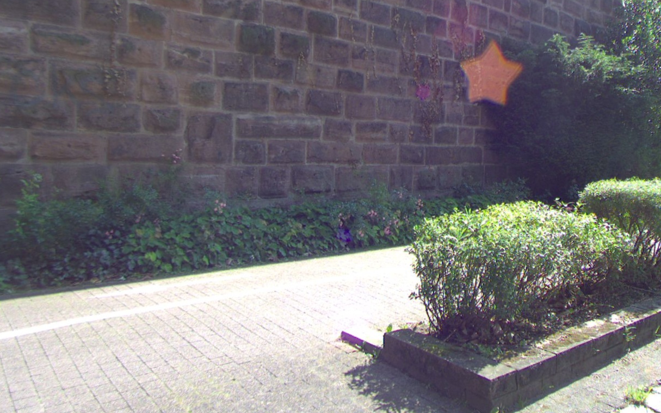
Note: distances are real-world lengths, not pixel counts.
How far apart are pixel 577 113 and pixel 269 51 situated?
6554 mm

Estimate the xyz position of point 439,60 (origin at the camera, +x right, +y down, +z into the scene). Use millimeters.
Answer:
(2061, -2664, 9918)

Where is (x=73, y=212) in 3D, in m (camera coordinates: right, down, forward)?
(-2.52, 0.04, 5.63)

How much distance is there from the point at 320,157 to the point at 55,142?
3672 mm

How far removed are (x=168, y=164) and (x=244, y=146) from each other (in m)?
1.10

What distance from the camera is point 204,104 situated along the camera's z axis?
24.3ft

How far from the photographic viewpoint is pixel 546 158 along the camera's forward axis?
1049 cm

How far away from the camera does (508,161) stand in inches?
435

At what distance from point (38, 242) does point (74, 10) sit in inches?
106

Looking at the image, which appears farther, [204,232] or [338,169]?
[338,169]

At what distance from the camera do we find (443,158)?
1024 centimetres

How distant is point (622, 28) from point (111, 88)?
446 inches

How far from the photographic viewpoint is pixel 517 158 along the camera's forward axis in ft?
37.0

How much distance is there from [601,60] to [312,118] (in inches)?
225

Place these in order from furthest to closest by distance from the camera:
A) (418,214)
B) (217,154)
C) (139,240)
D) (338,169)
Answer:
(338,169) → (418,214) → (217,154) → (139,240)

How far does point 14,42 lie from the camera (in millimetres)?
6074

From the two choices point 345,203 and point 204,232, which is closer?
point 204,232

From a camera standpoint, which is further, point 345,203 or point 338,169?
point 338,169

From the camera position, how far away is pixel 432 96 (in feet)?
32.6

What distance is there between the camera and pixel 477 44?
415 inches

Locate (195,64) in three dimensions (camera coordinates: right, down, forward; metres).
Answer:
(-1.77, -1.82, 7.22)

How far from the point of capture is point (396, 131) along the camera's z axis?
9.41 m

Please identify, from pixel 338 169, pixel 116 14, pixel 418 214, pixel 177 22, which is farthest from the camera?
pixel 338 169
